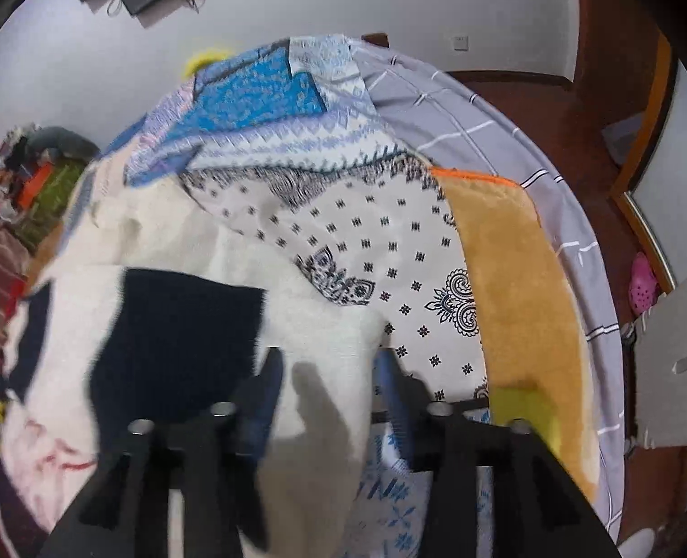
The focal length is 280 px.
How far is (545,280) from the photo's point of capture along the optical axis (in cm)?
16.4

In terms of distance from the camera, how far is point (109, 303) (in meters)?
0.134

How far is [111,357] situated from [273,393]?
0.351ft

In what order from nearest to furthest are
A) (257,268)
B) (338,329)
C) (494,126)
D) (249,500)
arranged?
1. (249,500)
2. (338,329)
3. (257,268)
4. (494,126)

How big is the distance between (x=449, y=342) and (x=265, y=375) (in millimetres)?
123

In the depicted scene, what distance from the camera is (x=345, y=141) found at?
0.260 m

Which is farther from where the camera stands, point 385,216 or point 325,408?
point 385,216

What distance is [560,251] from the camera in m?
0.191

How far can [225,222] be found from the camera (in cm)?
20.1

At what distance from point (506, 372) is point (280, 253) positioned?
0.173m

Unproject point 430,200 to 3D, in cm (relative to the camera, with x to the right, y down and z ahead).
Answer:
(6.8, -6.1, 20.2)

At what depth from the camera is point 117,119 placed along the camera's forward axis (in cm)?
97.4

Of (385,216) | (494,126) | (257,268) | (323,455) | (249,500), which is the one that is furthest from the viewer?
(494,126)

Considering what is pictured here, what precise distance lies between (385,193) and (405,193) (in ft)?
0.051

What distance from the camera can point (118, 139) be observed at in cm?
53.3

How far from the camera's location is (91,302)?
0.133 m

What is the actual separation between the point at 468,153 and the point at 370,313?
0.218m

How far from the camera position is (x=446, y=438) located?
63 mm

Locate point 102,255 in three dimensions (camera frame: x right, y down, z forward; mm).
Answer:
(-192, -21, 161)

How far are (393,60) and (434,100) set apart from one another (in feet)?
0.516

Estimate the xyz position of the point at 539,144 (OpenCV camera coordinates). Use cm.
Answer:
(85.6, -59.0, 88.5)

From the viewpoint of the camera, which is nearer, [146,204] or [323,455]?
[323,455]
